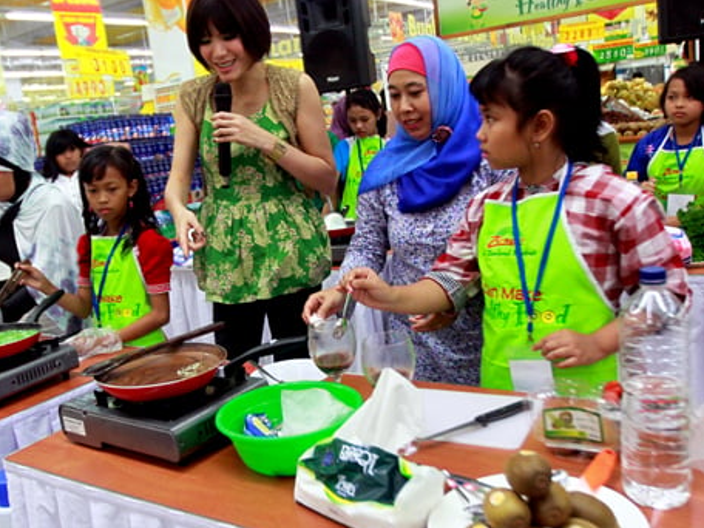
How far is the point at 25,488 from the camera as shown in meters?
1.35

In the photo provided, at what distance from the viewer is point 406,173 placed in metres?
1.84

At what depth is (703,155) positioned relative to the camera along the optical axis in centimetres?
377

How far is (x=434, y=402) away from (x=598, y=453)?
385mm

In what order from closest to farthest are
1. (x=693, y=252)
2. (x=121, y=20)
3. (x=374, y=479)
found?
(x=374, y=479) → (x=693, y=252) → (x=121, y=20)

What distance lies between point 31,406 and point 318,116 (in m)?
1.13

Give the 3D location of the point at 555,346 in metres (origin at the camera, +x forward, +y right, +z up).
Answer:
(1.24, 0.36, -0.15)

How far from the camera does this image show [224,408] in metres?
1.30

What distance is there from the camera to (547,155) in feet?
4.81

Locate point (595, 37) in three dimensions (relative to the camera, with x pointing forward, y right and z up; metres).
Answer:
(9.26, 3.20, 2.98)

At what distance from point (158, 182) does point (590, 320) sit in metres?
5.39

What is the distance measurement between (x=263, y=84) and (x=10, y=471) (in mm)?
1242

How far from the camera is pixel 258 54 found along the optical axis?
75.7 inches

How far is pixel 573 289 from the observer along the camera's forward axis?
1.43 m

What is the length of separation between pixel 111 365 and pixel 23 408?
49 cm

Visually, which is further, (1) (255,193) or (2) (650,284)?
(1) (255,193)

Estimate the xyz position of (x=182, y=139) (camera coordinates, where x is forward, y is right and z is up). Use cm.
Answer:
(203, -51, 37)

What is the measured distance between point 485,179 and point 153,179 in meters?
4.94

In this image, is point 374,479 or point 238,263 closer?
point 374,479

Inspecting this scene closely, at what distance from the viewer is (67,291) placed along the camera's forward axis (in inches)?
106

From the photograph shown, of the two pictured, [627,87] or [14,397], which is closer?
[14,397]

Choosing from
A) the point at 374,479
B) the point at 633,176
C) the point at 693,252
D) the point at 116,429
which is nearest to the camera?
the point at 374,479

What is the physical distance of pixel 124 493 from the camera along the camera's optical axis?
119 centimetres
